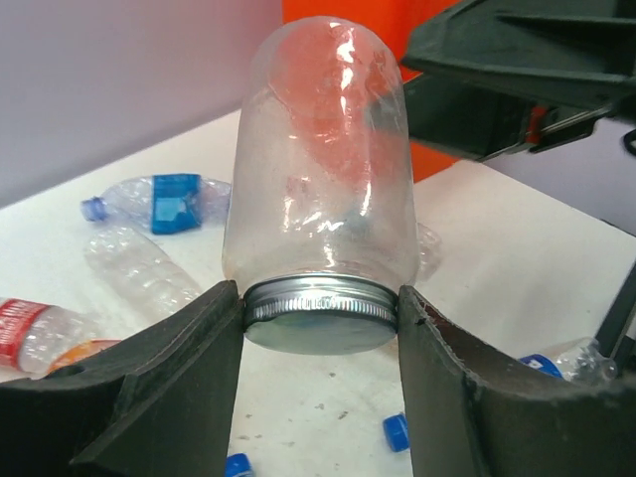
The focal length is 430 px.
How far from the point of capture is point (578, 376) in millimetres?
399

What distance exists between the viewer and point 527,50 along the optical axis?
0.509 feet

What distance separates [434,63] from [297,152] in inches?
2.43

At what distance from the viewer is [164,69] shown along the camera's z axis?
0.702 metres

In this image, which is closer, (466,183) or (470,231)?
(470,231)

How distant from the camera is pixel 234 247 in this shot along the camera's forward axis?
15.0cm

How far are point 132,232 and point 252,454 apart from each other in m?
0.304

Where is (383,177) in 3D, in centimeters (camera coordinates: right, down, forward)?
(2.2, -2.1, 14.7)

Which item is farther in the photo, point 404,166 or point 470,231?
point 470,231

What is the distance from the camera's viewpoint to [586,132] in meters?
0.194

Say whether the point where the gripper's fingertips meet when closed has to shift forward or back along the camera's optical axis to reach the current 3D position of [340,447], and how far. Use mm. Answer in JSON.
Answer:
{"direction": "forward", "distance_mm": 250}

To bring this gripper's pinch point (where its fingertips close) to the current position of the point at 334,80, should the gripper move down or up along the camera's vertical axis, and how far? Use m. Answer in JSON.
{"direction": "up", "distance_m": 0.077}

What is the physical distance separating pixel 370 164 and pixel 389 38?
0.388 meters

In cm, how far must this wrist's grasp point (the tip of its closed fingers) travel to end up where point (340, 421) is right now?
31.3

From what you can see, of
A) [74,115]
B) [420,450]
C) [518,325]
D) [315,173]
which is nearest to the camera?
[420,450]

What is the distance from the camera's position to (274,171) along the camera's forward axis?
0.150 m

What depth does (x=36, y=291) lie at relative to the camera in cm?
51.5

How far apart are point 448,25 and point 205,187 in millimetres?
502

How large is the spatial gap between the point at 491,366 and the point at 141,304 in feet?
1.504

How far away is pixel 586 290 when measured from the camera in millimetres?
548

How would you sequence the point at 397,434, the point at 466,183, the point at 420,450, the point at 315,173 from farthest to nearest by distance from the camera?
the point at 466,183 → the point at 397,434 → the point at 315,173 → the point at 420,450

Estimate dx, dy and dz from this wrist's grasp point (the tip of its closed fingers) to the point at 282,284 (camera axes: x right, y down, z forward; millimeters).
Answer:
(-11, -4, -16)

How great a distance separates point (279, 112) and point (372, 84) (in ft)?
0.121

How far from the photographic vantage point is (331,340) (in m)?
0.146

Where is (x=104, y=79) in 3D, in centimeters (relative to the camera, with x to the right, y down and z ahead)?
(-31.4, -23.5, 64.3)

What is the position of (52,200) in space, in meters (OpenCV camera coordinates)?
(-0.383, -0.055, 0.631)
